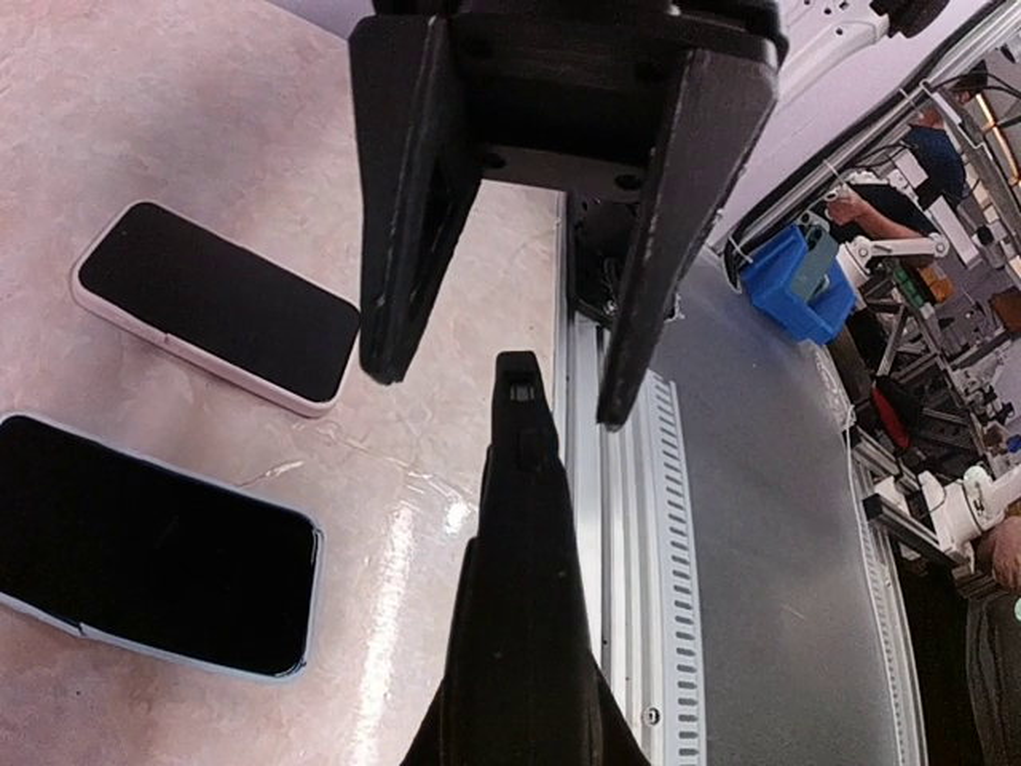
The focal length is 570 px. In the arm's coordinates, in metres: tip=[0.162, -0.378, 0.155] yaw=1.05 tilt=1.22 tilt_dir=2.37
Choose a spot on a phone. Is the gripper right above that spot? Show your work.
Phone: pixel (157, 275)
Spot straight below the gripper: (313, 710)
Gap right in the picture ≈ -0.123 m
Gap up in the picture ≈ 0.172 m
Picture right, in the arm's axes = (cos(yaw), sin(yaw)) = (cos(1.05), sin(1.05)) = (0.498, 0.867)
Picture up, in the arm's axes = (-sin(yaw), cos(yaw)) = (-0.867, 0.498)
Move = gap right · picture right + gap up · picture up = -0.123 · (0.498, 0.867) + 0.172 · (-0.867, 0.498) = (-0.210, -0.021) m
New position = tip + move = (0.162, -0.378) + (-0.210, -0.021) = (-0.048, -0.399) m
Length of the move = √((-0.210)² + (-0.021)²) = 0.211 m
Lined up (within 0.02 m)? 0.211 ≥ 0.02, so no
